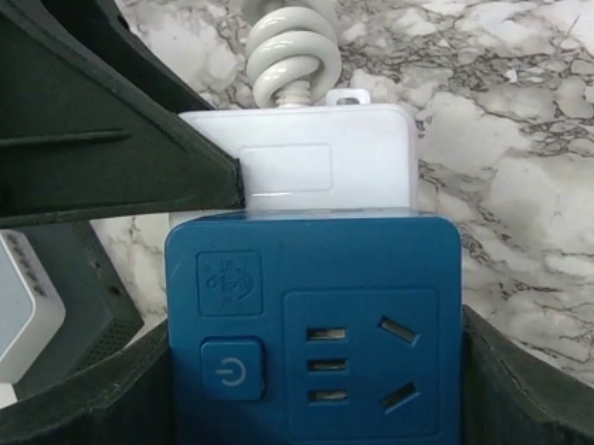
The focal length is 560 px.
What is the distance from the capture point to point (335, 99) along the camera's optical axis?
18.2 centimetres

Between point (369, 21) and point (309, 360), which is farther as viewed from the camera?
point (369, 21)

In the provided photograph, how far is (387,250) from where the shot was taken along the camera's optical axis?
108 mm

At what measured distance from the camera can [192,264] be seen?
11.2 cm

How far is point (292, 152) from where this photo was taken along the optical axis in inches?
6.49

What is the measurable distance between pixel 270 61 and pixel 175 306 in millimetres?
94

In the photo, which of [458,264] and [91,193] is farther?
[91,193]

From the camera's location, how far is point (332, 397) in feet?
0.36

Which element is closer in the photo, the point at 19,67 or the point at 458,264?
the point at 458,264

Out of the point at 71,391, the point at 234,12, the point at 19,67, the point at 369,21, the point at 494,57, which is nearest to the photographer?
the point at 71,391

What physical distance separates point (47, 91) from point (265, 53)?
6.4 cm

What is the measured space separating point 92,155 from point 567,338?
20.6 cm

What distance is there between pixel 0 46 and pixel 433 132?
21.2 centimetres

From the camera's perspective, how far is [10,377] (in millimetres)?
391

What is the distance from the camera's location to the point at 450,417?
0.11 meters

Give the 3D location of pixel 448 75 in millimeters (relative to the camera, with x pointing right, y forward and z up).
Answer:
(87, 312, 84)

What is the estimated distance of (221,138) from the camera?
0.17m

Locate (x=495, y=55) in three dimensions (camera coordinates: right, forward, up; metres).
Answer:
(0.109, 0.299, 0.092)

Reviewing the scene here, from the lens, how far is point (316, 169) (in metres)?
0.16

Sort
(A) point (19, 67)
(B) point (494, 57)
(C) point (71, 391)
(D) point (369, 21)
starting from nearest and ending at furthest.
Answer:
(C) point (71, 391) < (A) point (19, 67) < (B) point (494, 57) < (D) point (369, 21)

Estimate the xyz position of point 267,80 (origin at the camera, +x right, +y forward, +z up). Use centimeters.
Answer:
(-0.9, 17.7, 4.4)

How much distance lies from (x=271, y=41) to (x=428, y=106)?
0.528 feet

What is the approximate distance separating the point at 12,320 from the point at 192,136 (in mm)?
283
